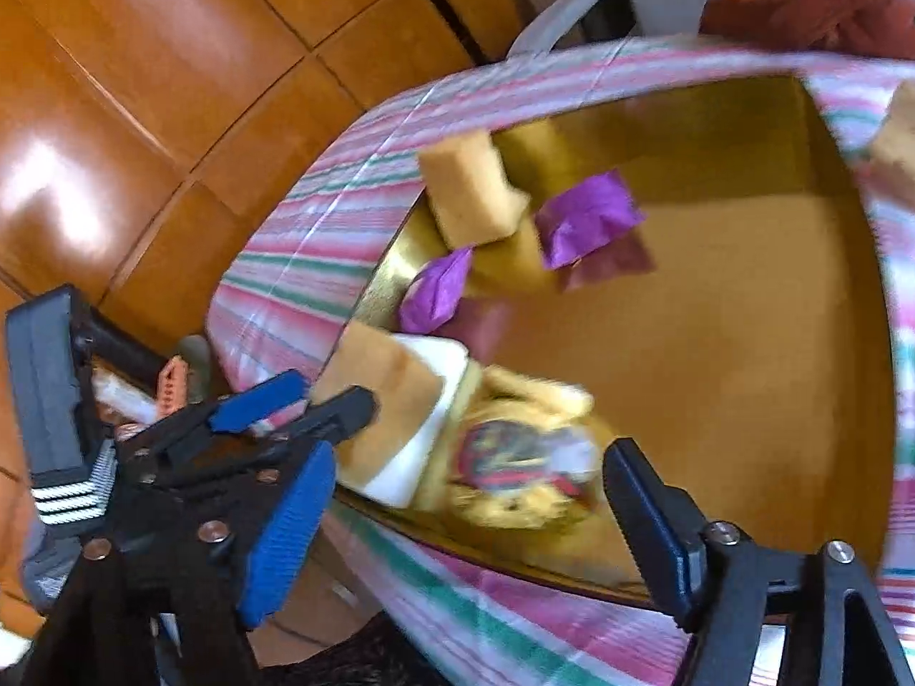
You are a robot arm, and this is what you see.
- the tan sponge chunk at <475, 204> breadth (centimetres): 5.8
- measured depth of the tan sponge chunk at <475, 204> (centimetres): 29.2
